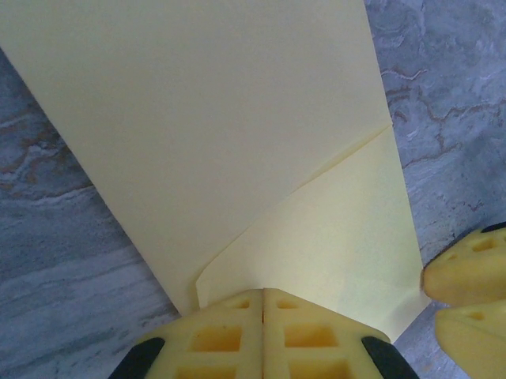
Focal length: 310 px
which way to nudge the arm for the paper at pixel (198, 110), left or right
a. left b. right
a

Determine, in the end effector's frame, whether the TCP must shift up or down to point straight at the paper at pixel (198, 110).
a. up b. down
a

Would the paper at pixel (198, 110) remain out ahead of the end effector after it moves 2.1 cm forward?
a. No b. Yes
a

